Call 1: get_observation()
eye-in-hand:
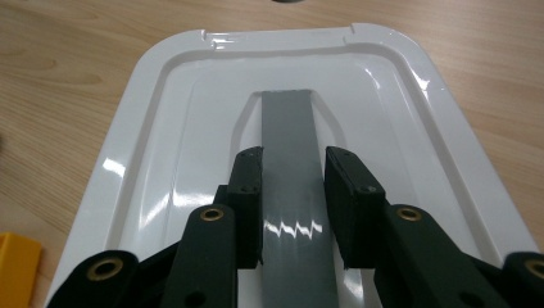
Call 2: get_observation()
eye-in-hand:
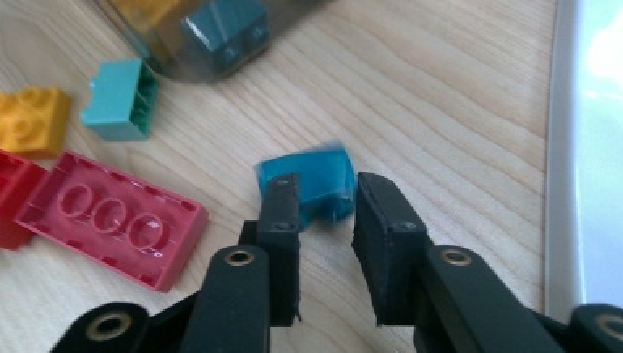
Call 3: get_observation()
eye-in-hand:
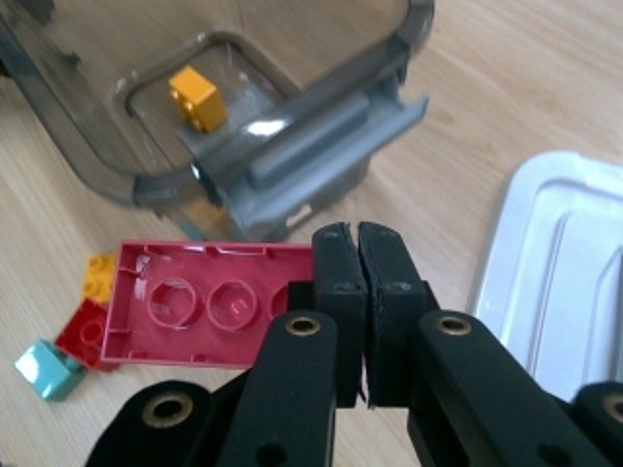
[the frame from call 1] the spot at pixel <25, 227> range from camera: 5.8 inches.
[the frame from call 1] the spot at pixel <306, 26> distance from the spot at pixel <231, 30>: 2.4 inches.
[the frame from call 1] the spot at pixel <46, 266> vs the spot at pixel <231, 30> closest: The spot at pixel <46, 266>.
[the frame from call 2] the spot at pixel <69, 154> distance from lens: 5.2 inches.
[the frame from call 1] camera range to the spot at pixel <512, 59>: 7.3 inches.
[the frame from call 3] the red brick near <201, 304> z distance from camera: 4.3 inches.
